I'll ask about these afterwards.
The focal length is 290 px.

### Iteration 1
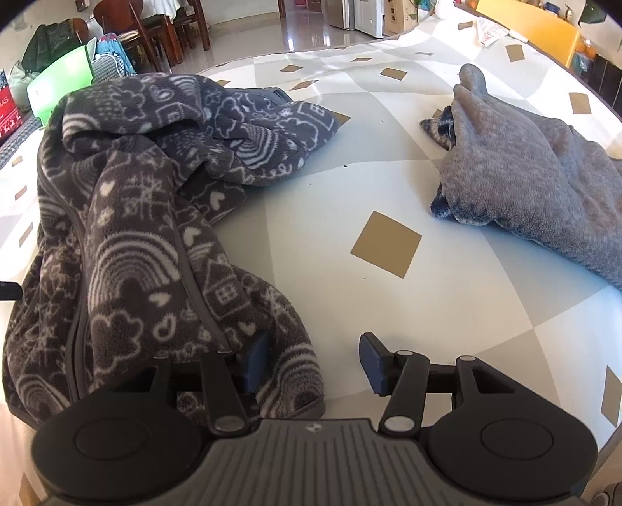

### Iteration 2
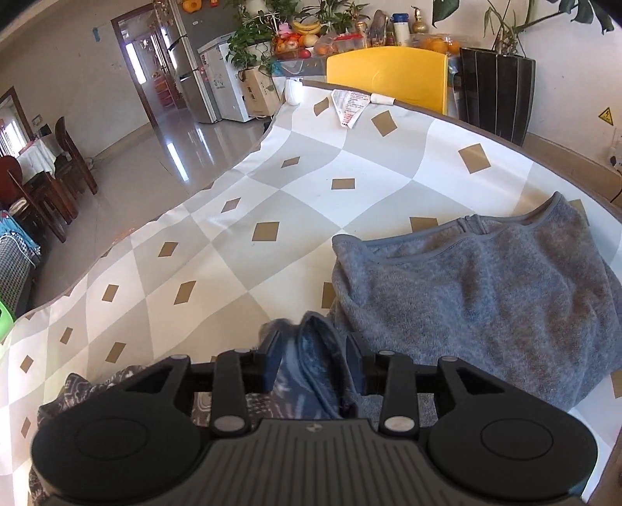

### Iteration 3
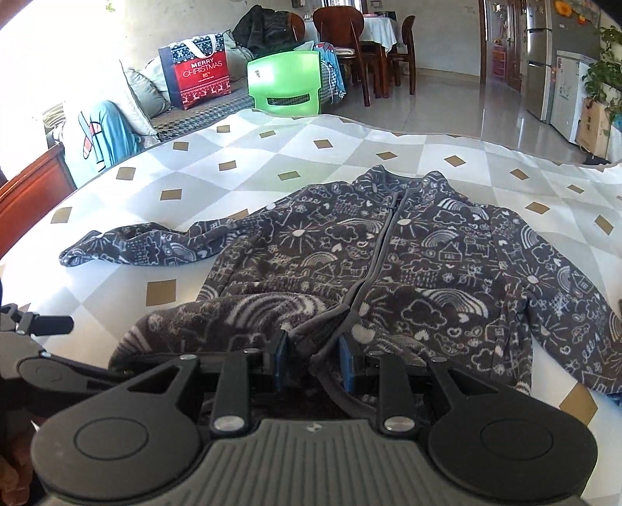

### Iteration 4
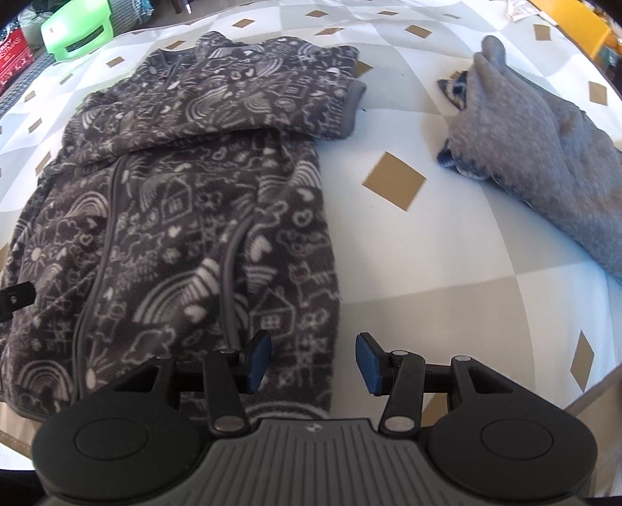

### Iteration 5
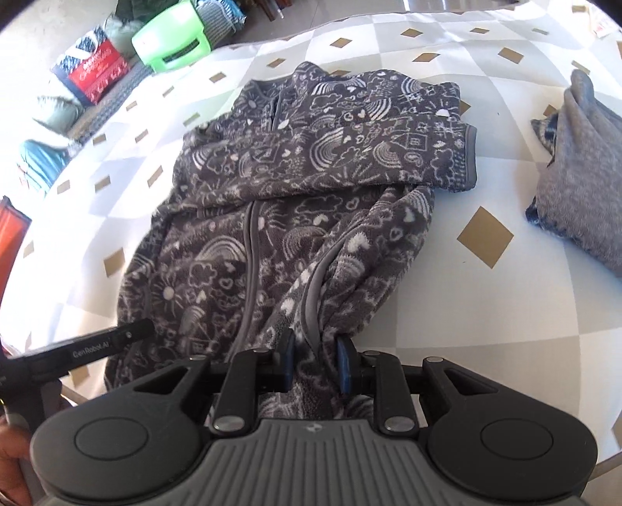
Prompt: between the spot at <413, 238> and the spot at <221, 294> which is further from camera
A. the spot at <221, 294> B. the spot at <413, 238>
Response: A

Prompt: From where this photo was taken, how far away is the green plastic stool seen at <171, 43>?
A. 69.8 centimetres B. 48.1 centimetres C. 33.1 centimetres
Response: A

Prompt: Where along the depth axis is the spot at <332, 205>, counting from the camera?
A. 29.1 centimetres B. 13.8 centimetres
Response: A

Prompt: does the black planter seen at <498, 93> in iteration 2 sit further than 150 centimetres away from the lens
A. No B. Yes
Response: A

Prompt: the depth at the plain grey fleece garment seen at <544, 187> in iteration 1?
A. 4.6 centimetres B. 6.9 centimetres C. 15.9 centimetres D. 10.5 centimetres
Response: C

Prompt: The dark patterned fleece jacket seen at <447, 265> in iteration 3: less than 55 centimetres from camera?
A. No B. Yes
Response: B

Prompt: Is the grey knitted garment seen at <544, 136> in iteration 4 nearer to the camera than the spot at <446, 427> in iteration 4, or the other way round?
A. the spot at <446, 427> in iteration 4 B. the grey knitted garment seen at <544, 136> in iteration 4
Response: A

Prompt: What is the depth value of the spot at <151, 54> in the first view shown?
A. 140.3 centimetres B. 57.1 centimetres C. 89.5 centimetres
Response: A

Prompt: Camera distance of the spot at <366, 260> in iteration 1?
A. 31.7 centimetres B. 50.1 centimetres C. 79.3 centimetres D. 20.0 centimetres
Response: D

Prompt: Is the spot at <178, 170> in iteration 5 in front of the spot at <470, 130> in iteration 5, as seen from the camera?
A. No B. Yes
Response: A

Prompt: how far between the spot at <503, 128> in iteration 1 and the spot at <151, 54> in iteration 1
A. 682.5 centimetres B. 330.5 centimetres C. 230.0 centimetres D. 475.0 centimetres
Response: C

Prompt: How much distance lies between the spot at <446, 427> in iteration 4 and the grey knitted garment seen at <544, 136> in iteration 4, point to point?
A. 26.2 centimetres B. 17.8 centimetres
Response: A

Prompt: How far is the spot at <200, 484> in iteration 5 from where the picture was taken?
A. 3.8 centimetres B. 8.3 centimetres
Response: A

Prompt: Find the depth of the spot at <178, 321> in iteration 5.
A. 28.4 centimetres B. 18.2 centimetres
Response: A

